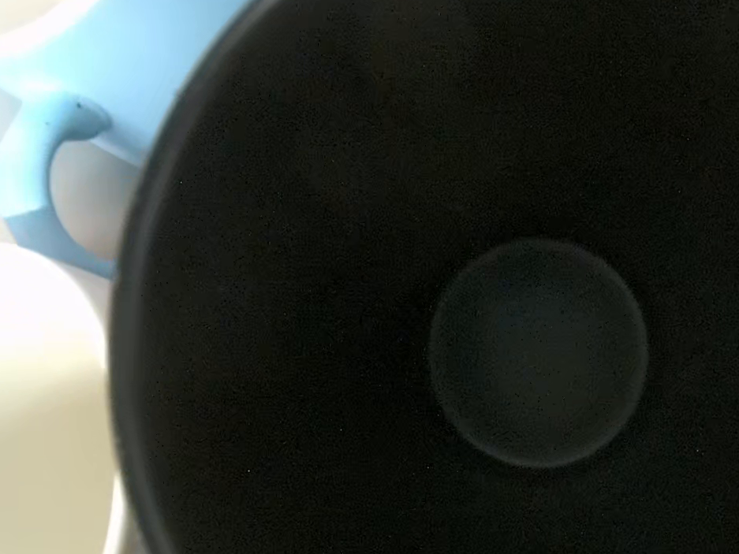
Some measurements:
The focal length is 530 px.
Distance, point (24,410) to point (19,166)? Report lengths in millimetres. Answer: Around 56mm.
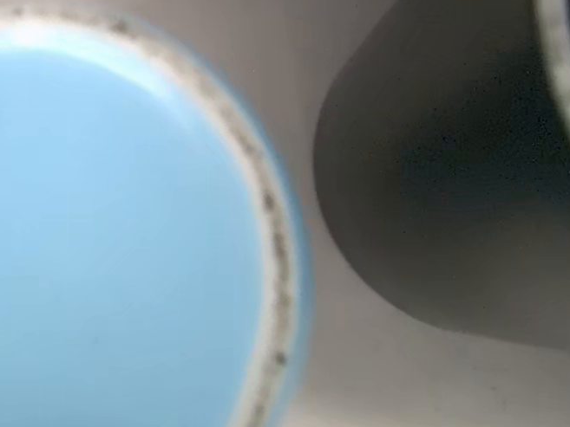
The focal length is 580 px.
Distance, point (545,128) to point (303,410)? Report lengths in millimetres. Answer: Around 104mm.
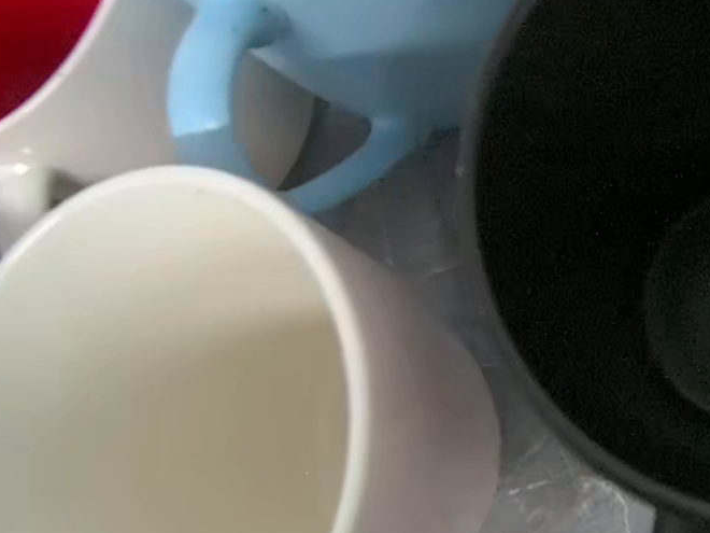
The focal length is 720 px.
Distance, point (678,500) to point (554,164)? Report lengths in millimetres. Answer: Around 59mm.
